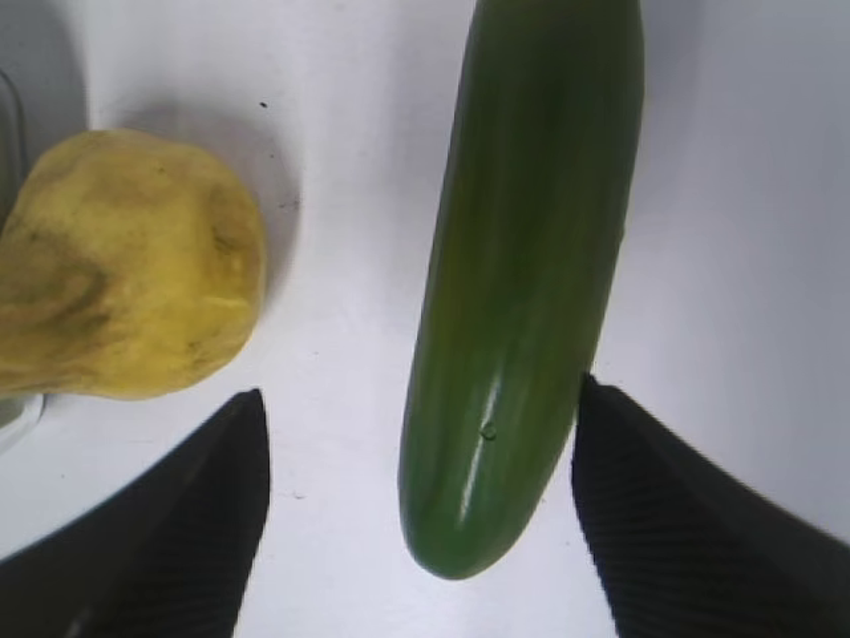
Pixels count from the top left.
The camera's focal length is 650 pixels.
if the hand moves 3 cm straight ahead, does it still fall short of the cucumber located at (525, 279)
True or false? True
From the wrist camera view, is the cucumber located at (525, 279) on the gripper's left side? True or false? False
